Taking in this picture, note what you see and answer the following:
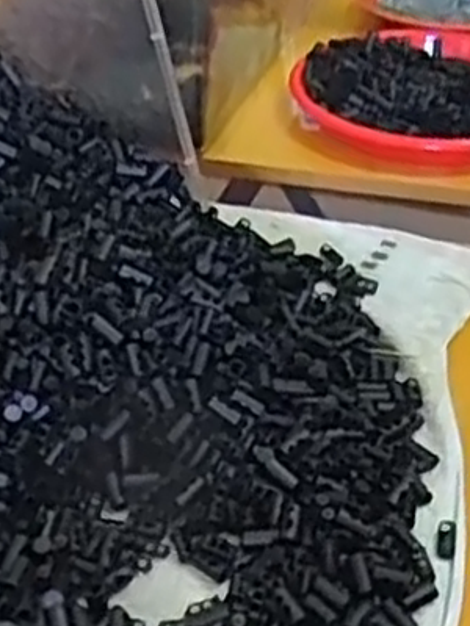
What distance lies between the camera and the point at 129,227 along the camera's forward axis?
59.7 cm

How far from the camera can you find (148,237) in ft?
1.921

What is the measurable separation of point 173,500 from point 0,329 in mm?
127

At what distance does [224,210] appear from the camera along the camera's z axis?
725 mm

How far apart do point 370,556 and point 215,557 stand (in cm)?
7.5

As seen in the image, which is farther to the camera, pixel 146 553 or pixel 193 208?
pixel 193 208

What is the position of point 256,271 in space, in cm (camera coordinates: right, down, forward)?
(1.3, -2.5, 61.2)

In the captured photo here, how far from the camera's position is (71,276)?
1.812 feet

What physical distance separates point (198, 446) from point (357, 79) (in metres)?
0.442

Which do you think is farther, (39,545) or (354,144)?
(354,144)

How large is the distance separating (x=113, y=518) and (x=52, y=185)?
9.02 inches

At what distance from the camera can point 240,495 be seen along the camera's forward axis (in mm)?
493

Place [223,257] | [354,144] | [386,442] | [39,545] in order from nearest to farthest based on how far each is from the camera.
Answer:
[39,545] < [386,442] < [223,257] < [354,144]

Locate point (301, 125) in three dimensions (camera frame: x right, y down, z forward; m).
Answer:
(0.057, -0.157, 0.861)

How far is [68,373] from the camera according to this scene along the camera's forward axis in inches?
20.71

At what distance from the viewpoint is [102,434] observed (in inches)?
20.52

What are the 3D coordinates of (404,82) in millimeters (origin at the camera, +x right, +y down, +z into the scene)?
(144, -194, 857)

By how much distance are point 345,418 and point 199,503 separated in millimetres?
90

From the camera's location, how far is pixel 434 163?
2.579ft

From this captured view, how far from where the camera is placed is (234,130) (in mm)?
851

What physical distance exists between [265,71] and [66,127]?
14.29 inches

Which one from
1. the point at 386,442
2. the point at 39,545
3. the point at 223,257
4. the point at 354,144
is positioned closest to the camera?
the point at 39,545
